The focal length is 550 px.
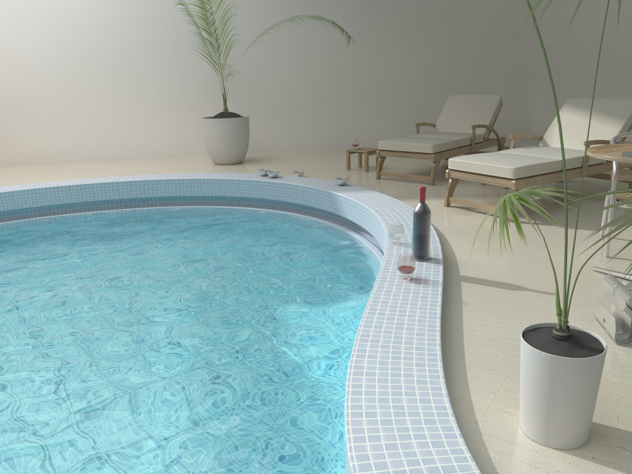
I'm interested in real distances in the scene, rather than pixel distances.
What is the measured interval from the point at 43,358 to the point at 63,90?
6182mm

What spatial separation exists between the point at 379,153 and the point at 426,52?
3585 millimetres

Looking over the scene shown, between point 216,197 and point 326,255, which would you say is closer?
point 326,255

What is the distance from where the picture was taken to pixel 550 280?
3075 millimetres

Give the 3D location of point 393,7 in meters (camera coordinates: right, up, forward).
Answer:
(1.21, 3.59, 8.58)

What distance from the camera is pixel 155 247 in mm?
4790

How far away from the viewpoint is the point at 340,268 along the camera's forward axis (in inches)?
163

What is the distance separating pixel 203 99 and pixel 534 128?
5.69 meters

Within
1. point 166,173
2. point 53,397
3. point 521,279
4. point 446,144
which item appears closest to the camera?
point 53,397

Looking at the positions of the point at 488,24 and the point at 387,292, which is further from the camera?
the point at 488,24

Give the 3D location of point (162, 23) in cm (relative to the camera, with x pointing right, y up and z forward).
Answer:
(-225, 311, 798)

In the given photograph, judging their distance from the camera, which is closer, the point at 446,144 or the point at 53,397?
the point at 53,397

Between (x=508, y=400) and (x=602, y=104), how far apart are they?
4199mm

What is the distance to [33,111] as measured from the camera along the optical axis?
7953mm

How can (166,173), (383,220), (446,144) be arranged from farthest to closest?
1. (166,173)
2. (446,144)
3. (383,220)

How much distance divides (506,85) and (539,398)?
8.60 metres

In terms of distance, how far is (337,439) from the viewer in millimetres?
2186

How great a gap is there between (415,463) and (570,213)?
3589 mm

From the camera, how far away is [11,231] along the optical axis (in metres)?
5.46

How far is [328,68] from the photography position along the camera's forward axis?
864 centimetres

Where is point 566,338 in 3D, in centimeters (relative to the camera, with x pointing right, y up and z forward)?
(77, -31, 168)

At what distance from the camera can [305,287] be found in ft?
12.4

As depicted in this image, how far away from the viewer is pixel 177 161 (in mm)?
8130
